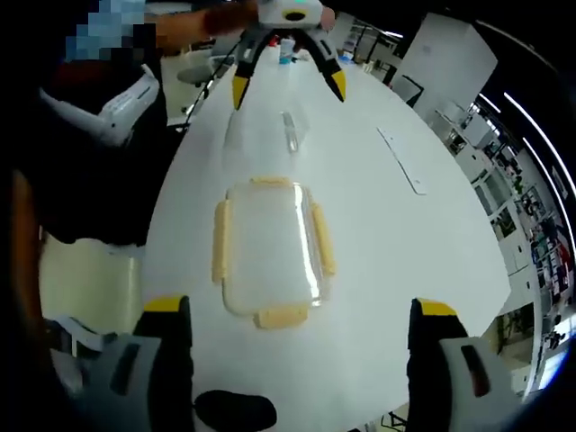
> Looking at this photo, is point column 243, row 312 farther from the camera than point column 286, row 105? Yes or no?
No
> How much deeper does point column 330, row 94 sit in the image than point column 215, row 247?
About 16.2 in
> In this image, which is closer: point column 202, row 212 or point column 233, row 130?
Point column 202, row 212
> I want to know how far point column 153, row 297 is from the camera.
About 7.2 in
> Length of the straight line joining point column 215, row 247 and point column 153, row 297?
About 4.7 in
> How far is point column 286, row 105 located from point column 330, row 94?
About 11.4 in
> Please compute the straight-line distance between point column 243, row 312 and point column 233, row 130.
About 14.5 in
